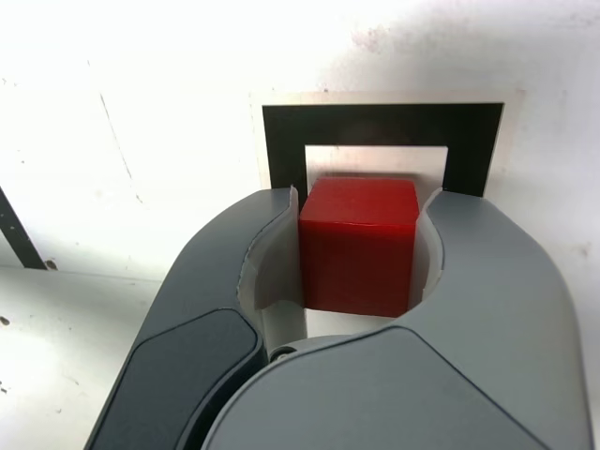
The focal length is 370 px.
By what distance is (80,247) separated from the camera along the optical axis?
0.23 meters

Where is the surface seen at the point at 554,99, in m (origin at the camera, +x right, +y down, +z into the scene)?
(0.097, -0.047, 0.136)

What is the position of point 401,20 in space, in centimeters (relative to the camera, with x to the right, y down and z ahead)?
(3.8, -7.5, 13.2)

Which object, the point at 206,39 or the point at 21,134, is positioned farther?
the point at 21,134

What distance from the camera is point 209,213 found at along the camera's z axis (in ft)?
0.65

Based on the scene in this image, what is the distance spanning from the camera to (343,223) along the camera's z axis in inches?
4.58

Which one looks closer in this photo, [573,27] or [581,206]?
[573,27]

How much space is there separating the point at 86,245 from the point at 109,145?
0.257 feet

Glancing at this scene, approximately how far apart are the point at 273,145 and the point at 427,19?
0.08 m

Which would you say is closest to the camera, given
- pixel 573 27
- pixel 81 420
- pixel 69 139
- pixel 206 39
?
pixel 573 27

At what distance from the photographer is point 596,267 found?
16.9 centimetres

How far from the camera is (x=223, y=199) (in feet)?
0.62

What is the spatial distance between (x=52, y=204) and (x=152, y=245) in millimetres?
64

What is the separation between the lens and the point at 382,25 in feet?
0.44

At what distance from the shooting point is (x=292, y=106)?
0.16 meters

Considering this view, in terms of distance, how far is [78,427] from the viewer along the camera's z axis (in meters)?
0.39

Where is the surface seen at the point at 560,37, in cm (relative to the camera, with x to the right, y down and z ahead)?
(9.1, -6.5, 12.6)

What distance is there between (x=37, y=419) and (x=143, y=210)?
357 mm

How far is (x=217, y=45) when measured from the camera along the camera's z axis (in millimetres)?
150

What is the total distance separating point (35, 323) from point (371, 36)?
1.061 ft

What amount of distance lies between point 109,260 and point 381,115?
0.616ft

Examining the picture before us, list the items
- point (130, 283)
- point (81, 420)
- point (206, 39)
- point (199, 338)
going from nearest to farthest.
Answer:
point (199, 338), point (206, 39), point (130, 283), point (81, 420)

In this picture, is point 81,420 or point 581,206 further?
point 81,420
